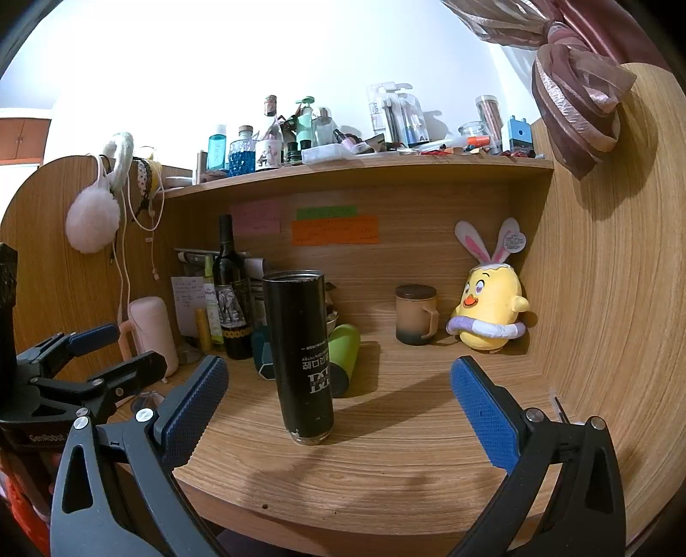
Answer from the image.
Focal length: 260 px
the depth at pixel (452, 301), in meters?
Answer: 0.593m
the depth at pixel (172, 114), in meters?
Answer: 0.637m
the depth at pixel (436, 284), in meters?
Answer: 0.594m
